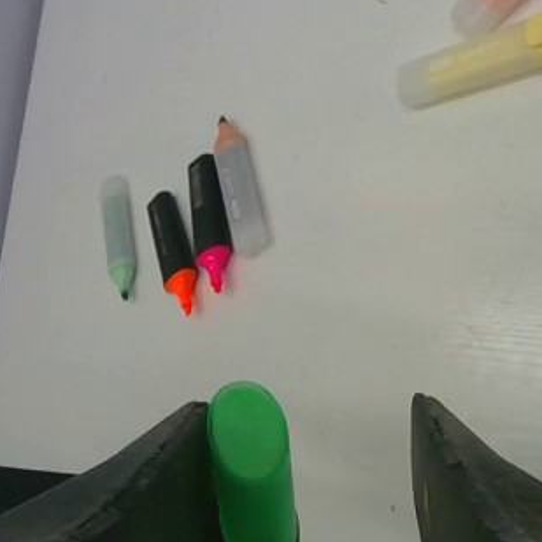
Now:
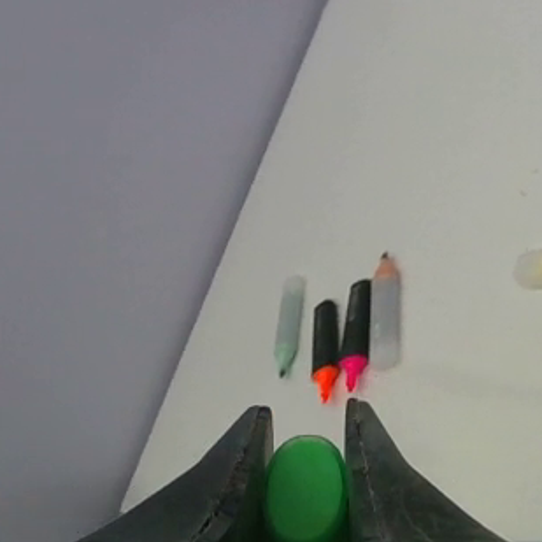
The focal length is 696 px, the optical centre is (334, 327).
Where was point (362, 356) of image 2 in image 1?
[223, 246]
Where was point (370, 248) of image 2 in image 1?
[200, 119]
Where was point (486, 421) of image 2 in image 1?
[401, 280]
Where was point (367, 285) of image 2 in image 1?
[208, 160]
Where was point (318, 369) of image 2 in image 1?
[170, 276]
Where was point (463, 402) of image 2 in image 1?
[366, 265]
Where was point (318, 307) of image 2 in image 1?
[151, 205]
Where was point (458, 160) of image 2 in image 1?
out of view
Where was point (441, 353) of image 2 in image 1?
[322, 216]
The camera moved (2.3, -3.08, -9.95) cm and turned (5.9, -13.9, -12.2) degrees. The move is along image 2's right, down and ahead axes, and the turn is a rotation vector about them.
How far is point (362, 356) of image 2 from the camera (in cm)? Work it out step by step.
Match in image 1: (223, 246)
Lens distortion: small
With the camera's turn undone = (223, 246) rotated by (-5.9, 13.9, 12.2) degrees = (404, 315)
Disparity in x = 404 − 362 = 42 px
Pixels from centre = 404 − 334 = 70 px
Depth = (focal length × move right − pixels from centre × move ahead) ÷ disparity = (696 × 2.3 − 70 × (-9.95)) ÷ 42 = (1600.8 − (-696.5)) ÷ 42 = 2297.3 ÷ 42 = 54.7 cm
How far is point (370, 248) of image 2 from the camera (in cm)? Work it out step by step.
Match in image 1: (200, 119)
Lens distortion: small
With the camera's turn undone = (200, 119) rotated by (-5.9, 13.9, 12.2) degrees = (408, 191)
Disparity in y = 191 − 248 = -57 px
Pixels from centre = 191 − 327 = -136 px
Depth = (focal length × move down − pixels from centre × move ahead) ÷ disparity = (696 × (-3.08) − (-136) × (-9.95)) ÷ (-57) = (-2143.68 − 1353.2) ÷ (-57) = -3496.88 ÷ (-57) = 61.3 cm
